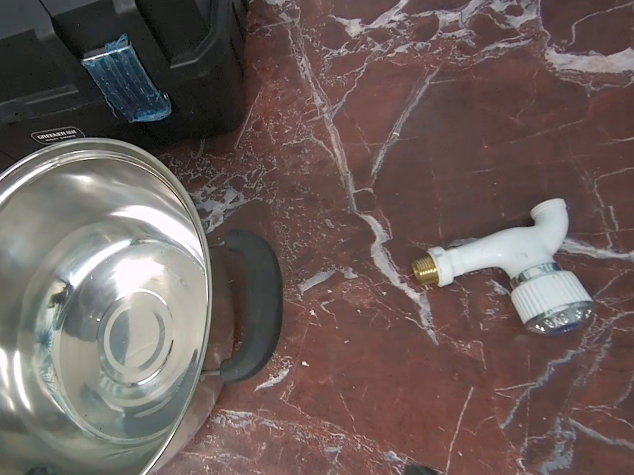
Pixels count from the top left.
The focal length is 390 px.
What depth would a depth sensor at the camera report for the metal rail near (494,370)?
Can't see any metal rail.
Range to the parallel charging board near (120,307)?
Parallel charging board not found.
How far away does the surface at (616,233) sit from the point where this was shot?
Around 33.3cm.
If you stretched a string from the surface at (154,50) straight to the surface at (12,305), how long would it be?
Around 25.5cm.
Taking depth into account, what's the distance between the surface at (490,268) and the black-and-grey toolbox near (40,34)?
Around 37.0cm.
